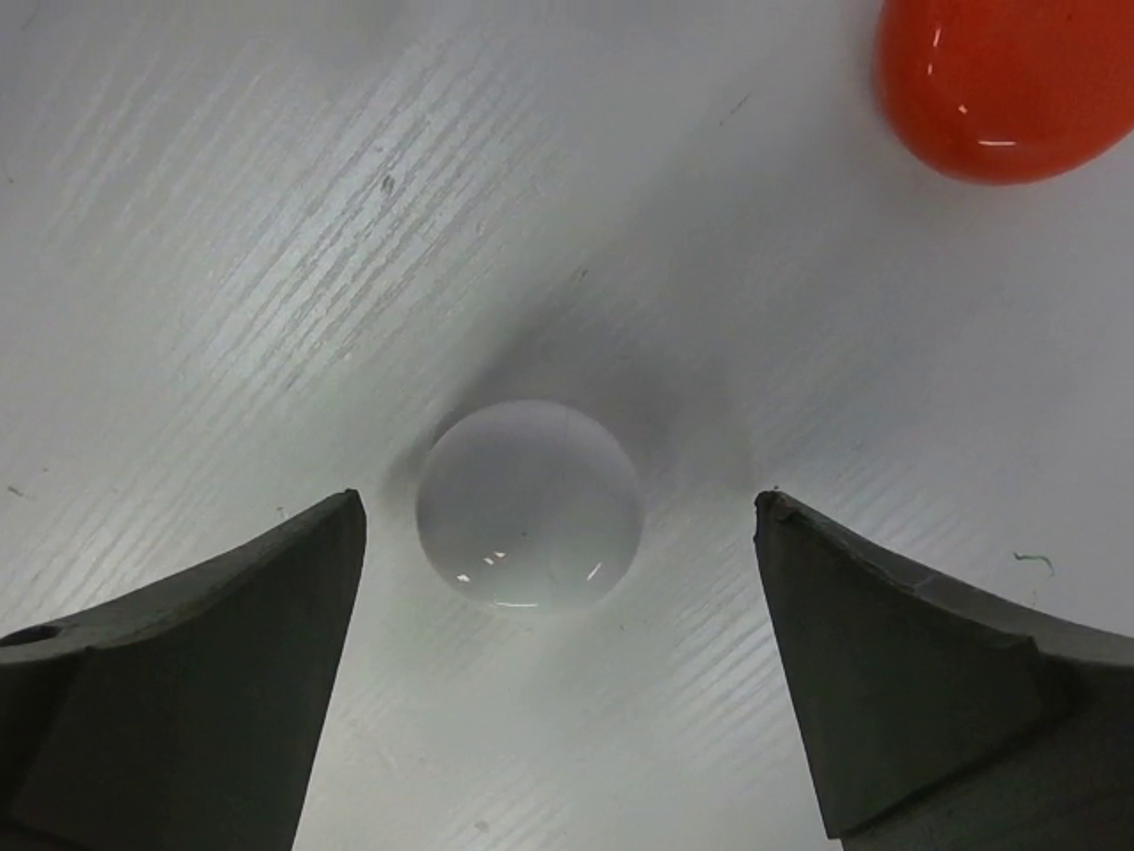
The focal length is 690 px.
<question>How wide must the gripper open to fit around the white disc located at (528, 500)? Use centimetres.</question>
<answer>It measures about 4.9 cm.</answer>
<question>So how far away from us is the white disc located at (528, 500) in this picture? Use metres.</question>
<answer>Close to 0.143 m.</answer>
